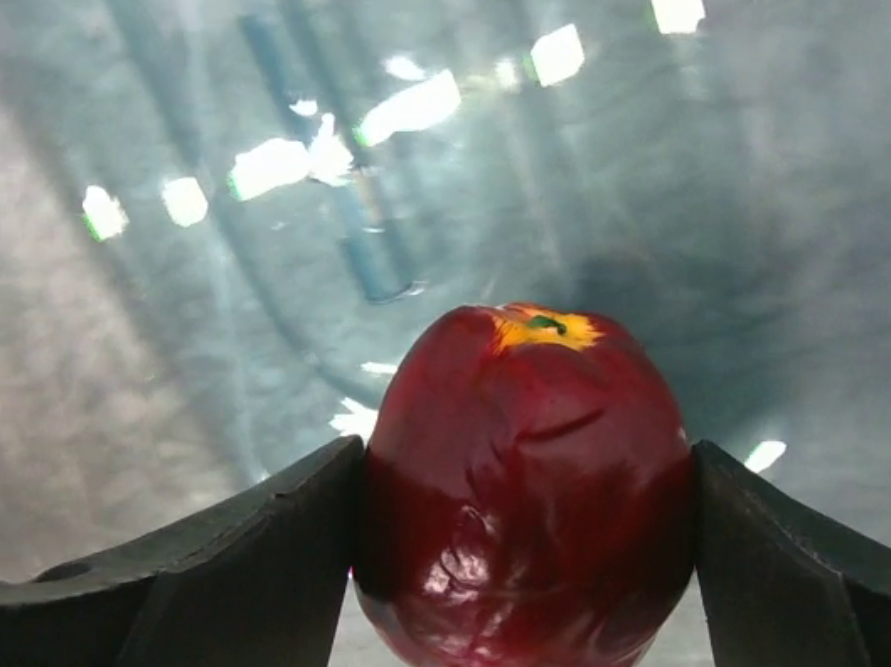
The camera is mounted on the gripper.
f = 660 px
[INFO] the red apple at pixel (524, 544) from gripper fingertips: 3.8cm
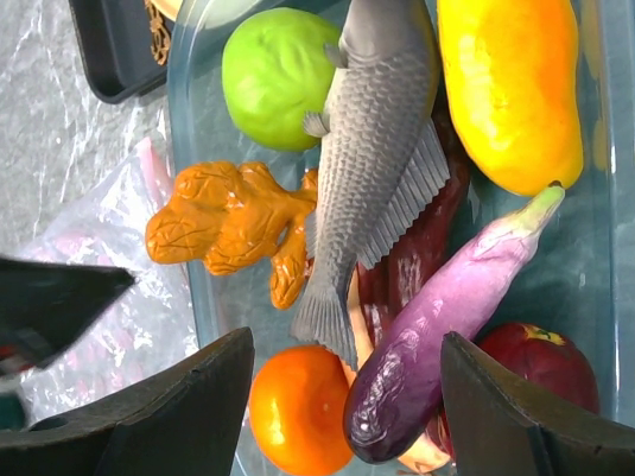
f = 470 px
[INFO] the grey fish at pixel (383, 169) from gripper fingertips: 11.6cm
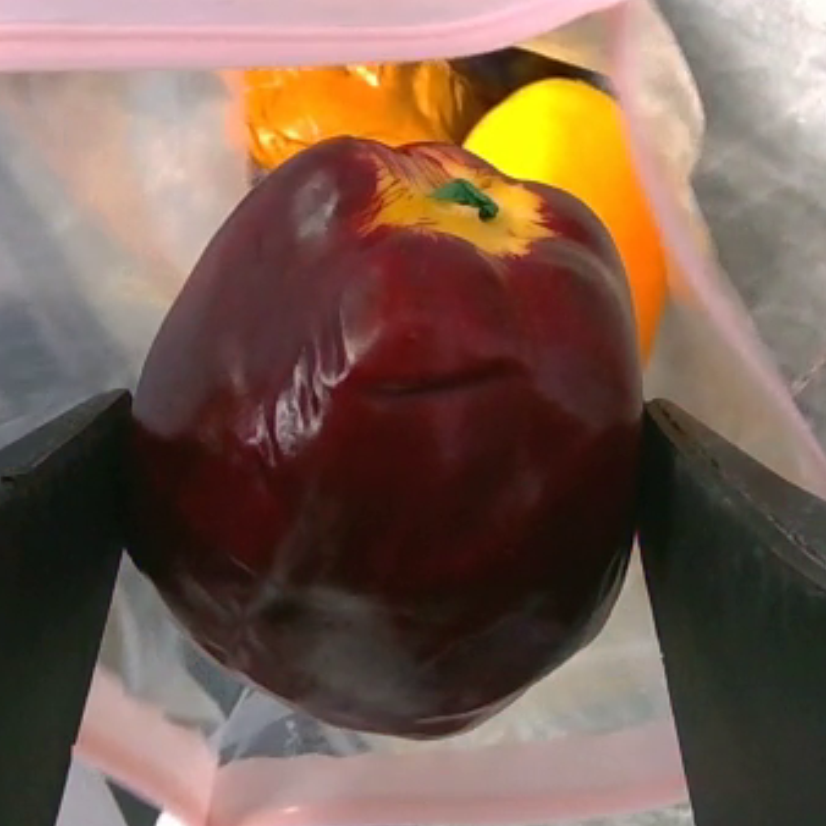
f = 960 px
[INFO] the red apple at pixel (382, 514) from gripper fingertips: 4.4cm
